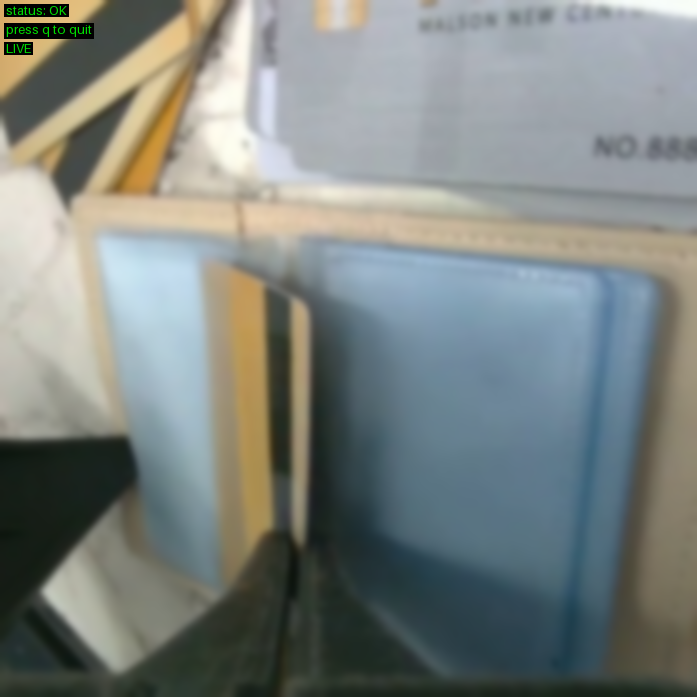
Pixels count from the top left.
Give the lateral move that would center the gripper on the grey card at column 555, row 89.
3.7 cm to the right
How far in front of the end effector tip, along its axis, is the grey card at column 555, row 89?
approximately 2.2 cm
